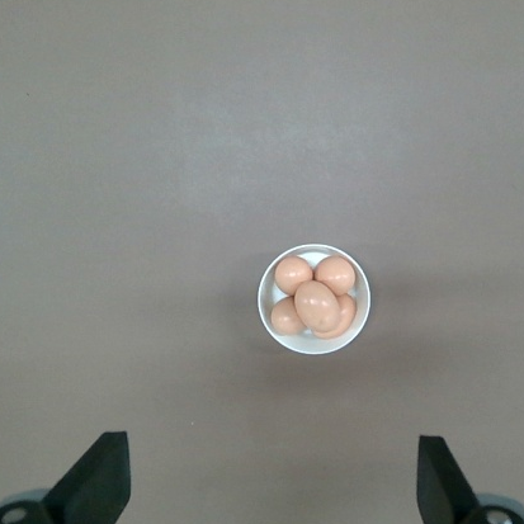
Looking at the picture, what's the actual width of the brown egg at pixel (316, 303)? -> 4.1 centimeters
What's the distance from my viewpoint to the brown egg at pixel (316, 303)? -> 49.6 centimeters
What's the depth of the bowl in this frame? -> 53.7 centimeters
